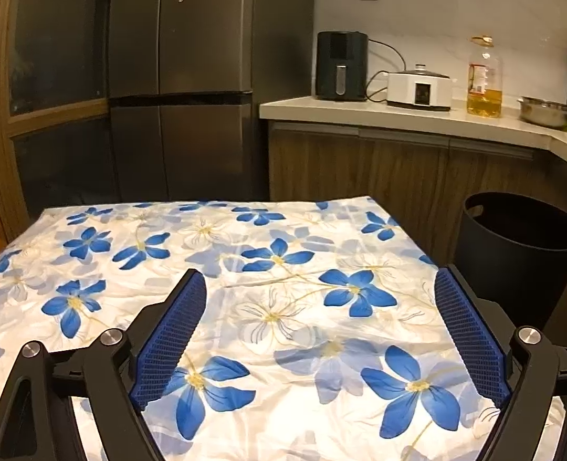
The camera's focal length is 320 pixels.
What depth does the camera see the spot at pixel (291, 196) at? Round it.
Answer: 116 centimetres.
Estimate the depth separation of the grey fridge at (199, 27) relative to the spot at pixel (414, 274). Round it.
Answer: 44 centimetres.
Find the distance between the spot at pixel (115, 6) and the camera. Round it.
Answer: 96 centimetres.
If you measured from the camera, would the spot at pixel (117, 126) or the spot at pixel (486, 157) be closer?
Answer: The spot at pixel (486, 157).
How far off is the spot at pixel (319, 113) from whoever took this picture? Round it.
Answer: 97 centimetres.
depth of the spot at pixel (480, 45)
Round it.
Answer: 94 centimetres.
